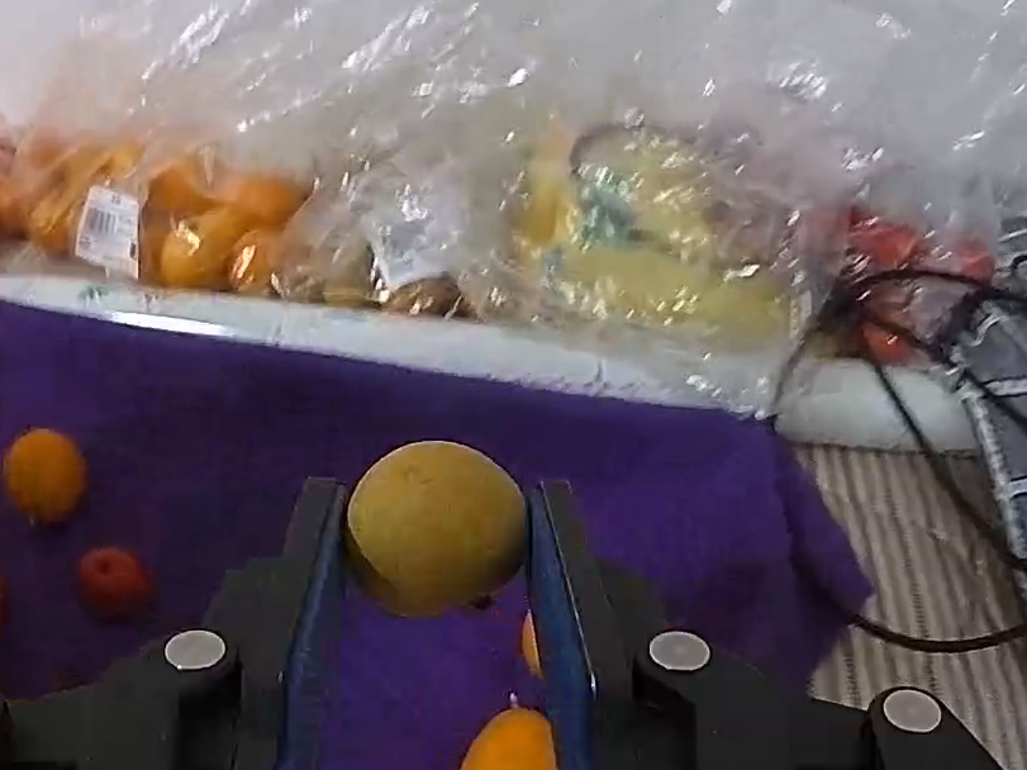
> Which statement about distance from the camera is false: the small red fruit at (x=113, y=580) is nearer or the round yellow-green fruit at (x=438, y=527) is nearer?
The small red fruit is nearer.
> If the round yellow-green fruit at (x=438, y=527) is struck on the side facing away from the small red fruit at (x=113, y=580), which way does it get knocked from the camera's view, left or right?
Left.
> With x increasing toward the image's left edge, which of the round yellow-green fruit at (x=438, y=527) or the small red fruit at (x=113, y=580) has the smaller x?
The round yellow-green fruit.
